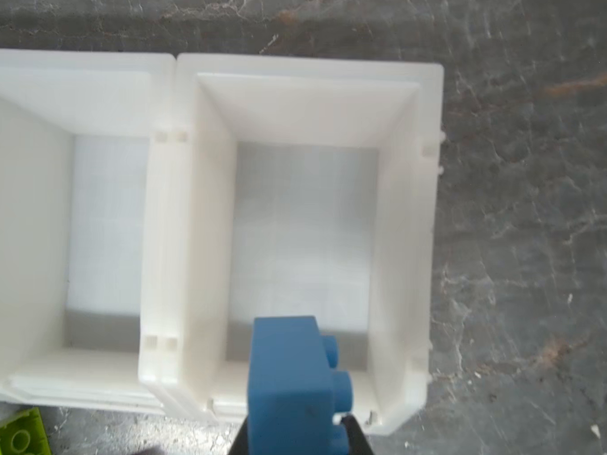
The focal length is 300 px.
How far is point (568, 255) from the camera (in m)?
0.204
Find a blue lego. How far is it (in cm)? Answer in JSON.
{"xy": [299, 391], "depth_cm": 6.7}
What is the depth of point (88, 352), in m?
0.209
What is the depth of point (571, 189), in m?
0.203
